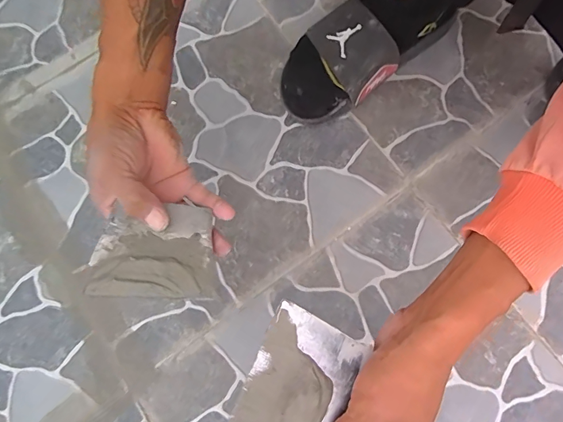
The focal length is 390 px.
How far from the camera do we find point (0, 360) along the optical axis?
46.5 centimetres

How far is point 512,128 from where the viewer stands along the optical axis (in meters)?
0.473

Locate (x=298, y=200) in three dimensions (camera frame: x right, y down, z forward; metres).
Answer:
(0.022, -0.012, 0.483)

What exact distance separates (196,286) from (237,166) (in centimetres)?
21.3

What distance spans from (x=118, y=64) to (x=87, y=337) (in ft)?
0.995

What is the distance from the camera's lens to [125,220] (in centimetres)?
33.2

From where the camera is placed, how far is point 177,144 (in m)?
0.361

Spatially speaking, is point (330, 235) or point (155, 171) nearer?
point (155, 171)

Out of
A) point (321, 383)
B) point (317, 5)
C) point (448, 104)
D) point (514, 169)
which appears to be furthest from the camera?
point (317, 5)

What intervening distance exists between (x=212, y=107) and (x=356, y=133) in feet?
0.629

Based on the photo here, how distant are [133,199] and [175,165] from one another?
0.061 metres

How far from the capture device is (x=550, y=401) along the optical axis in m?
0.395

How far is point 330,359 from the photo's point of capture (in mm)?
295

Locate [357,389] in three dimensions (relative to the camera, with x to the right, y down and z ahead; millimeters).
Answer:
(54, 125, 272)

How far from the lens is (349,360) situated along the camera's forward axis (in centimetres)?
29.3

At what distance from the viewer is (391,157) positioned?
48.3 centimetres

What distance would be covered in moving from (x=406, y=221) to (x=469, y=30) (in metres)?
0.276

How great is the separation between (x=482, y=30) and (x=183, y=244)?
0.466 meters

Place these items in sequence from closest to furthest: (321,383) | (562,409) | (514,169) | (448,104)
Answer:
(514,169) < (321,383) < (562,409) < (448,104)

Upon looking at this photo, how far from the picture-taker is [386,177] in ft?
1.566

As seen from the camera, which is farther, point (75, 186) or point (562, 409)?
point (75, 186)

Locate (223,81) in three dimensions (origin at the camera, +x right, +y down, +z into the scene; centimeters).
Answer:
(-7.5, -17.2, 53.3)

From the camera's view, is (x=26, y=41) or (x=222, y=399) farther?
(x=26, y=41)
